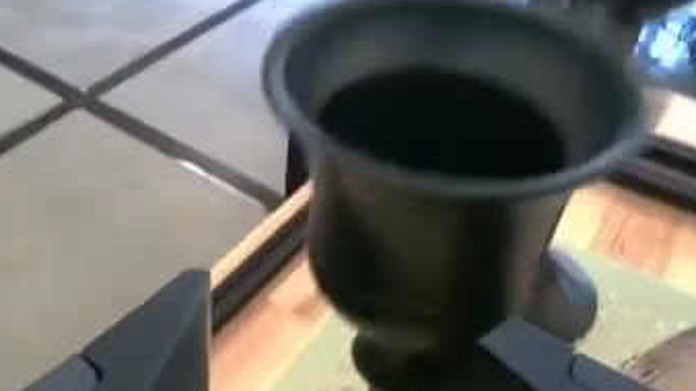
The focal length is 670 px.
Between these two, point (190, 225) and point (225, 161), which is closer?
point (190, 225)

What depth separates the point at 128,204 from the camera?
195.7cm

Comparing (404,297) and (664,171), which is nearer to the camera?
(404,297)

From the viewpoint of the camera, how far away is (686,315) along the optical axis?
1.208ft

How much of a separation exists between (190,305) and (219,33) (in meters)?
2.889

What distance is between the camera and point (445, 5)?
0.079 metres

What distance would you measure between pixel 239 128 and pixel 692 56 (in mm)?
1664

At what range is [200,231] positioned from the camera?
189.5cm

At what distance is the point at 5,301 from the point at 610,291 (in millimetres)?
1635

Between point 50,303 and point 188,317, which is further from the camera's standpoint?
point 50,303

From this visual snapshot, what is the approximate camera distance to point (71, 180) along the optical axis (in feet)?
6.635

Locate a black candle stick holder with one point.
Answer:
(449, 182)

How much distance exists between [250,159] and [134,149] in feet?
1.298

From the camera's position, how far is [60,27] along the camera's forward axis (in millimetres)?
2826

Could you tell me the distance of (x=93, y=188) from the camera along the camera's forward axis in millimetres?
2004

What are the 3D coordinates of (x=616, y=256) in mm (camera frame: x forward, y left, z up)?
(599, -222, -51)

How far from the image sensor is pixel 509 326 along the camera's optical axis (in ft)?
0.280

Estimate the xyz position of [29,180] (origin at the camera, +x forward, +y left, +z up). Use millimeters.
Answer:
(2007, 1015, 49)
